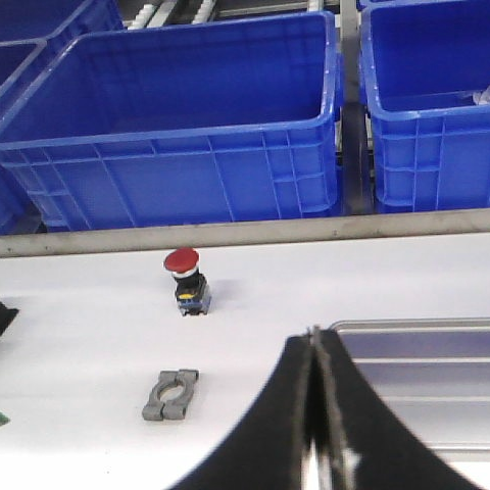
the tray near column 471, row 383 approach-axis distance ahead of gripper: 289 millimetres
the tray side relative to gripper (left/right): right
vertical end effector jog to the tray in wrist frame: down: 220 millimetres
